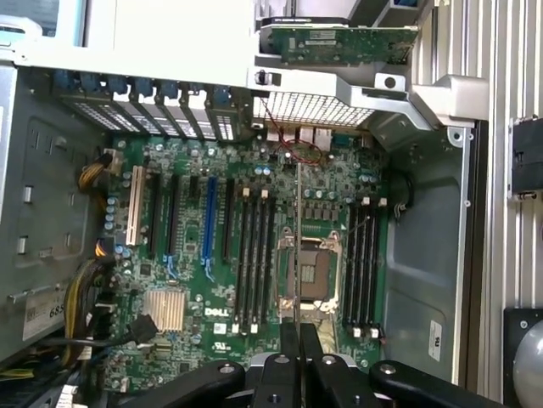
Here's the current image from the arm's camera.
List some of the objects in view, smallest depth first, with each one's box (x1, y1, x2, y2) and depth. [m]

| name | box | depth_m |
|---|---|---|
| black cable connector | [95, 255, 116, 269] | 0.310 |
| black cable connector | [95, 153, 113, 167] | 0.319 |
| black cable connector | [127, 314, 159, 344] | 0.319 |
| green motherboard | [102, 135, 388, 393] | 0.381 |
| thin red wire | [260, 99, 323, 166] | 0.387 |

